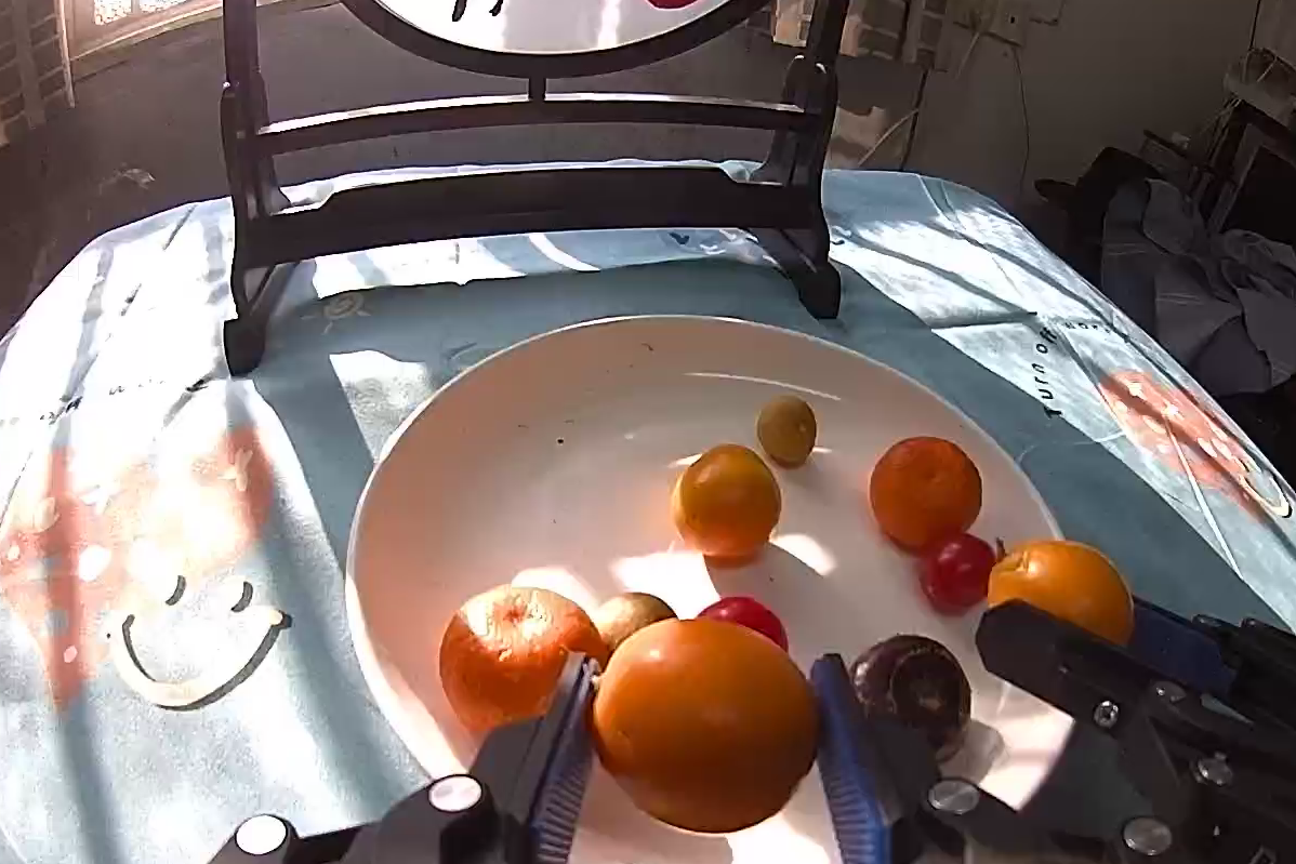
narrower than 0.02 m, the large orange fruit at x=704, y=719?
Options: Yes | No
No
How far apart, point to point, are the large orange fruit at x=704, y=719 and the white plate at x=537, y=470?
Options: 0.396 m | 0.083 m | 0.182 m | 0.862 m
0.182 m
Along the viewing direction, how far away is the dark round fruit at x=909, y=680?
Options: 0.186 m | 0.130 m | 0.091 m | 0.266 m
0.186 m
